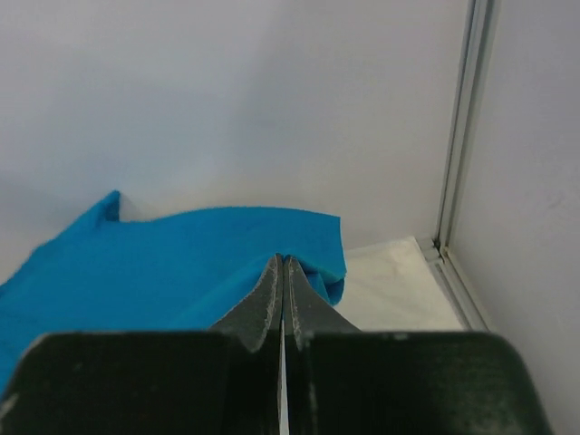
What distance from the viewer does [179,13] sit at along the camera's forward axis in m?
0.459

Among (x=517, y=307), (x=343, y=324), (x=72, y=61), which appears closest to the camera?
(x=343, y=324)

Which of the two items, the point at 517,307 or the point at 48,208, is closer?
the point at 517,307

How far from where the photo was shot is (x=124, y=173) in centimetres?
61.2

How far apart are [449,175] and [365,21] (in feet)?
1.076

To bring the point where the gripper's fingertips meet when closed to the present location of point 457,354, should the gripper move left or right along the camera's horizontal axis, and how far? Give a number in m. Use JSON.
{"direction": "right", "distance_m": 0.017}

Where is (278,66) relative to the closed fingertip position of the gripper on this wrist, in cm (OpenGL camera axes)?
(-1.2, 24.2, -36.7)

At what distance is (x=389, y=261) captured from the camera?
2.387 feet

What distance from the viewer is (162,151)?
1.938 ft

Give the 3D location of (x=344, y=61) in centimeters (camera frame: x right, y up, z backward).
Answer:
(8.3, 23.1, -51.8)

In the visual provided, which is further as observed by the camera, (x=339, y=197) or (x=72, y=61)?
(x=339, y=197)

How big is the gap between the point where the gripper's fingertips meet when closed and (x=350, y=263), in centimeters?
61.3

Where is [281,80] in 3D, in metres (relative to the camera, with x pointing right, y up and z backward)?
(-0.010, 0.207, -0.529)

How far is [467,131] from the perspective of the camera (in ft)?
1.949

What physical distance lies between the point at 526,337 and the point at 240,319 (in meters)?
0.624

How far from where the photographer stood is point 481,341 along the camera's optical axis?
0.033 meters

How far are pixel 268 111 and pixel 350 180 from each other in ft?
0.678

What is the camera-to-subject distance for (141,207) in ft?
2.180

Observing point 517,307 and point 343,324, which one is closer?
point 343,324

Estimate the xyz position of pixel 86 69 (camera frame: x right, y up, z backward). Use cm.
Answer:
(-28.3, 20.9, -49.2)

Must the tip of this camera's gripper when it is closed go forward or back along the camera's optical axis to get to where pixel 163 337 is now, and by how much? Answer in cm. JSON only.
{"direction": "back", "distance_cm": 11.5}

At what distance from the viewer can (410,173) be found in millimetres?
669

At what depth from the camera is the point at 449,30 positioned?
0.502 metres

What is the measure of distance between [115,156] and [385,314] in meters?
0.544

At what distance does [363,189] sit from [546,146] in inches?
12.15

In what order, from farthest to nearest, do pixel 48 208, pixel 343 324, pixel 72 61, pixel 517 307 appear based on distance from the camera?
1. pixel 48 208
2. pixel 517 307
3. pixel 72 61
4. pixel 343 324

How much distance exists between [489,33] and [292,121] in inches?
11.99
